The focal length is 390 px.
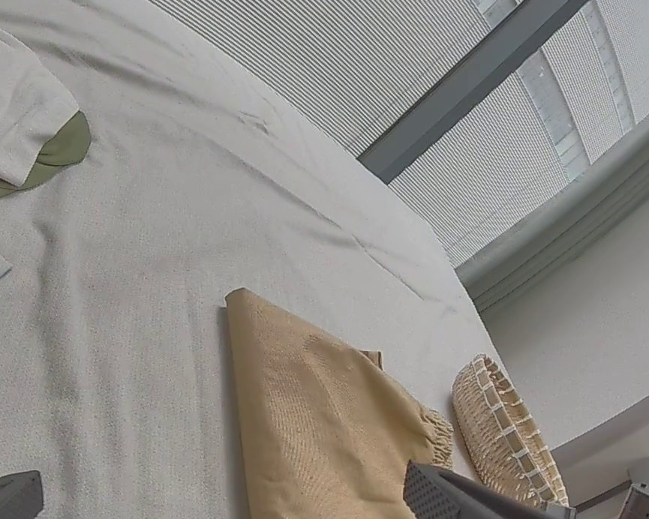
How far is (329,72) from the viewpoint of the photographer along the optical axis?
126.2 cm

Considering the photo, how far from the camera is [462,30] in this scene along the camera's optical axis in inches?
50.81

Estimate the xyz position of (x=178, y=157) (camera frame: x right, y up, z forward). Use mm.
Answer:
(-158, 117, 404)

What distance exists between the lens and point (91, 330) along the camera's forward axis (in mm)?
201

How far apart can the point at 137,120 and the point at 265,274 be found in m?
0.23

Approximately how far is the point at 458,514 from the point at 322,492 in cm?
17.0

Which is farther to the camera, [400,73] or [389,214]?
[400,73]

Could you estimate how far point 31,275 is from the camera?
0.19 m

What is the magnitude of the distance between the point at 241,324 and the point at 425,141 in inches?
50.69

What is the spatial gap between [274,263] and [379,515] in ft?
0.88

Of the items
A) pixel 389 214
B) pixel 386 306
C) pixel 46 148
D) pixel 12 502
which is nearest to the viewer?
pixel 12 502

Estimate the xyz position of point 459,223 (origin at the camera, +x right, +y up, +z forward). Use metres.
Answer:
(0.601, 0.157, 1.745)

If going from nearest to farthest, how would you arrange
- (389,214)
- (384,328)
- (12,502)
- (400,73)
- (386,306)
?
(12,502), (384,328), (386,306), (389,214), (400,73)

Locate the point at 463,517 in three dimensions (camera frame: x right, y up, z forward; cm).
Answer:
(3.2, -5.3, 7.3)

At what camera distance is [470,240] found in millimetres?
1833

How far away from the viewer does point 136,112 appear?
0.39 meters

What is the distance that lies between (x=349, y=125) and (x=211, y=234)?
3.864 ft

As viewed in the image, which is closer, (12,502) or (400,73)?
(12,502)

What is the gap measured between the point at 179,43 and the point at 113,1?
16.3 centimetres

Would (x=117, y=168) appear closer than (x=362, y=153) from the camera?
Yes

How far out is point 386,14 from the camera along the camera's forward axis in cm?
118.5

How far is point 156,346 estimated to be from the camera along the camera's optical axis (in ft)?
0.77

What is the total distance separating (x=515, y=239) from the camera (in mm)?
1742
